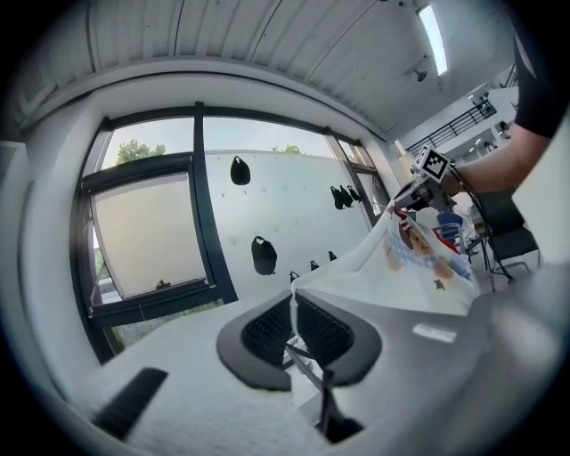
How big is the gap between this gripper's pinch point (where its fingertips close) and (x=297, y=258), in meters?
0.873

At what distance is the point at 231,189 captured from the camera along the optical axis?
872 millimetres

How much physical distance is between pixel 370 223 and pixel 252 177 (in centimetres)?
145.2

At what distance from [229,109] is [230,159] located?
0.652 metres

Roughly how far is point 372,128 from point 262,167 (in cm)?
257.0

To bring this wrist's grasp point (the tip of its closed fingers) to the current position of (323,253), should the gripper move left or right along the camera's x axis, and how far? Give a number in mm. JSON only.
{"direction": "right", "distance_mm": 276}

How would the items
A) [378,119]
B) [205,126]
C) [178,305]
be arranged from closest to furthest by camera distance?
[178,305] → [205,126] → [378,119]

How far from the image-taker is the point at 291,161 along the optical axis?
1.226 meters

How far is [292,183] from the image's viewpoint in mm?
1147

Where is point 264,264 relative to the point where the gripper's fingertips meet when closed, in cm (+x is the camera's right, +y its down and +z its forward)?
(-17.2, 20.5, 72.4)

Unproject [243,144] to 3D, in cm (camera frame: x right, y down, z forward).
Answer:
(-40.1, -69.9, 103.9)

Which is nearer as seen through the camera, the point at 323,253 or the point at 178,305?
the point at 178,305

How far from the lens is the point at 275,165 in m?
1.121

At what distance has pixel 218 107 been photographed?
960 mm

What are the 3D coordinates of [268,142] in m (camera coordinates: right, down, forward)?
(-0.205, -0.795, 1.180)

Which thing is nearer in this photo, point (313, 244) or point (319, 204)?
point (313, 244)

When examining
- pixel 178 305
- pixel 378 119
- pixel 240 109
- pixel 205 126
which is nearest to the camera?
pixel 178 305

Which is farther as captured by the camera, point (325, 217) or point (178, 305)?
point (325, 217)

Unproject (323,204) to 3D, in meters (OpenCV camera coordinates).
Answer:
(0.325, -0.195, 1.255)

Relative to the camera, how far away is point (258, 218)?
2.988 feet

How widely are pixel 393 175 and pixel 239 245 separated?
250.3 cm

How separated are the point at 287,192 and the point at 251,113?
978mm

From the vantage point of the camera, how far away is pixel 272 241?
0.910m

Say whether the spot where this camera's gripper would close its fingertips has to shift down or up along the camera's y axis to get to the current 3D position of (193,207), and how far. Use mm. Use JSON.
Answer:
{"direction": "up", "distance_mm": 152}

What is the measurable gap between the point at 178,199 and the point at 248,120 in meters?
1.060

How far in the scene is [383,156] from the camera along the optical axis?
191.3cm

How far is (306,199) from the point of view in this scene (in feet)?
3.838
